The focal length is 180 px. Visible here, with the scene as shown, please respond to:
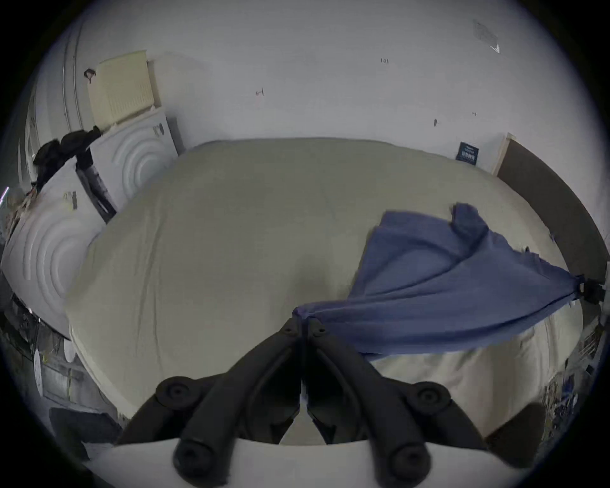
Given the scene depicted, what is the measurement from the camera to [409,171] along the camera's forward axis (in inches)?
21.90

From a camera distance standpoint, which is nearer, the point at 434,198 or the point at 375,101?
the point at 434,198

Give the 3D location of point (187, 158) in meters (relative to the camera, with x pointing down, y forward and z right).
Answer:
(-0.455, 0.743, -0.618)

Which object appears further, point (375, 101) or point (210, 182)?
point (375, 101)

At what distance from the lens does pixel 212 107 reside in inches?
30.42

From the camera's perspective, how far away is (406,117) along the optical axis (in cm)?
70.8

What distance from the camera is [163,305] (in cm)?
24.0

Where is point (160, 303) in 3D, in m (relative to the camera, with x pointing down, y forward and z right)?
(0.104, 0.242, -0.258)

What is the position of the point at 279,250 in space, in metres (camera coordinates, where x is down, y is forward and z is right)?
(0.009, 0.316, -0.046)

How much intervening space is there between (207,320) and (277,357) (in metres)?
0.22

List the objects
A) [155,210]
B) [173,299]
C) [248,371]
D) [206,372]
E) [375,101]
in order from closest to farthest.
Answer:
[248,371], [206,372], [173,299], [155,210], [375,101]

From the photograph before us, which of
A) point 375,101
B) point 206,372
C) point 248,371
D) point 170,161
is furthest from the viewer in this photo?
point 170,161

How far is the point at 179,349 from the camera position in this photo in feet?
0.64

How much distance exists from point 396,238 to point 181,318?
39.0 cm

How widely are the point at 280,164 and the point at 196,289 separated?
0.47 meters

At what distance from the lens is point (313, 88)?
0.68m

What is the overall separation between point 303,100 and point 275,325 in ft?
3.27

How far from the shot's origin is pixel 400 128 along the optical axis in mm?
764

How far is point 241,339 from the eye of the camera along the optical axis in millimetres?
214

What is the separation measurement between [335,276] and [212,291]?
199 mm

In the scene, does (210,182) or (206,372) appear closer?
(206,372)

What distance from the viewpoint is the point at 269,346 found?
3.05 inches

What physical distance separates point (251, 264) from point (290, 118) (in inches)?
35.00
